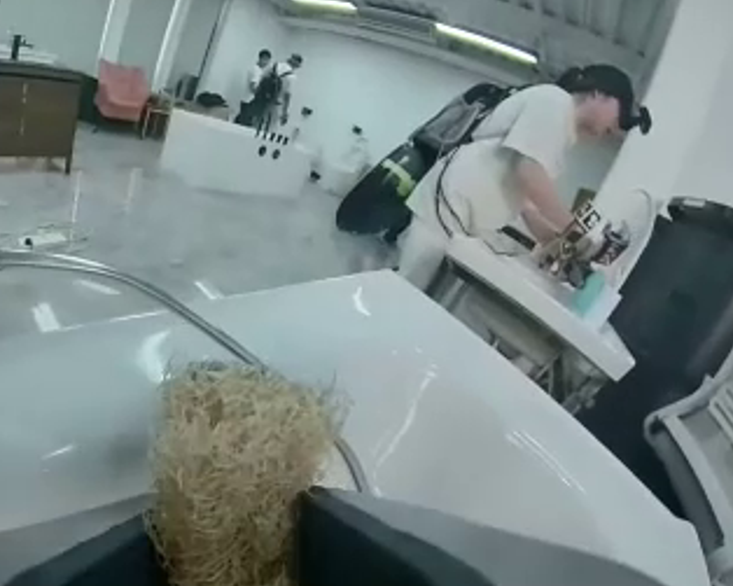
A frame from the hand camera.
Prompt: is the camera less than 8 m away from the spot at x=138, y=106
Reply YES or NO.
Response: YES.

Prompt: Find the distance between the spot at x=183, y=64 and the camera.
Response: 4.7 m from the camera.

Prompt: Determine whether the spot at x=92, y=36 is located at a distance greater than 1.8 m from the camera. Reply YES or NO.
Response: YES.

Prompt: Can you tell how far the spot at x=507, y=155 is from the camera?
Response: 1.1 m from the camera.

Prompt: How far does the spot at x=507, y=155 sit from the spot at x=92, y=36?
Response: My estimate is 5.5 m.

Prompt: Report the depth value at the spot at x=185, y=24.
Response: 4.3 m, roughly.

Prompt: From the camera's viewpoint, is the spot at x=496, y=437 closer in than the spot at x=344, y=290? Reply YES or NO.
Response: YES.

